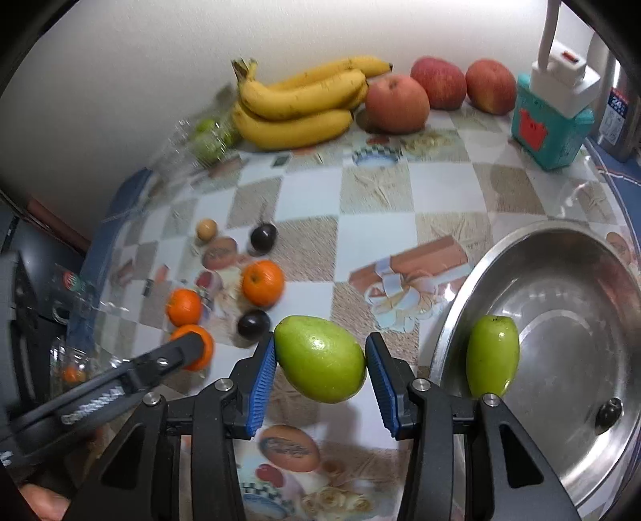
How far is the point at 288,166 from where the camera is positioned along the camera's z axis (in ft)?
0.865

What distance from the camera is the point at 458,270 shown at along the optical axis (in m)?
0.165

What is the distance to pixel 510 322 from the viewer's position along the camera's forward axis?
0.377 feet

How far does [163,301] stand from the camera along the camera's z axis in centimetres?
25.8

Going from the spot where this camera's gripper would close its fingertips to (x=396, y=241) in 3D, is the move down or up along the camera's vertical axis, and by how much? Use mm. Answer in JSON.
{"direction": "up", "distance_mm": 64}

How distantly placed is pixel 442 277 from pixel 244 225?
0.656ft

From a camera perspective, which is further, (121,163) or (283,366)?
(121,163)

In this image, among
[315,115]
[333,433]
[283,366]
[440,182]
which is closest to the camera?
[283,366]

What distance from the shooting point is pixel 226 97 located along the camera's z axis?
1.096ft

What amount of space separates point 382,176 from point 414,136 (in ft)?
0.248

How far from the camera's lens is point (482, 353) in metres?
0.115

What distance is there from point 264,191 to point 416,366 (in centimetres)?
22.9

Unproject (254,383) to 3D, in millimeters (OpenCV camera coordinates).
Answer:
(-23, 39, 80)

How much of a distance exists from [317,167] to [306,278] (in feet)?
0.416

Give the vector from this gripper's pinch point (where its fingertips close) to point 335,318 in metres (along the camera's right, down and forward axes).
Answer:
(0.011, -0.004, 0.055)

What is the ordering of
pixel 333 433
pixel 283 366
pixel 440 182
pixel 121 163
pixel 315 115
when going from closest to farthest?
pixel 283 366 → pixel 333 433 → pixel 440 182 → pixel 315 115 → pixel 121 163

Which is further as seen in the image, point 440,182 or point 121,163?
point 121,163

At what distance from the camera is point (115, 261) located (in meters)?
0.345

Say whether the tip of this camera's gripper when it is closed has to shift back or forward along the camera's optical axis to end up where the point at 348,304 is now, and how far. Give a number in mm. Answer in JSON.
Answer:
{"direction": "forward", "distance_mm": 55}

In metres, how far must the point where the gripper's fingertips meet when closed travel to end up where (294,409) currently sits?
0.078

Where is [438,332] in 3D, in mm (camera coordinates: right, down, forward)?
(84, 40, 155)

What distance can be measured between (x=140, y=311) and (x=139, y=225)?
17.8cm

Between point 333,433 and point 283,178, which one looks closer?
point 333,433

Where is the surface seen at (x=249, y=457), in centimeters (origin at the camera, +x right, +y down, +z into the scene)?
(-5.9, 15.3, 15.8)

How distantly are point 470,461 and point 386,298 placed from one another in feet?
0.437

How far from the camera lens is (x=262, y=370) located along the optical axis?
89 mm

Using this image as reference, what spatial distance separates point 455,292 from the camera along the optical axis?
0.160 meters
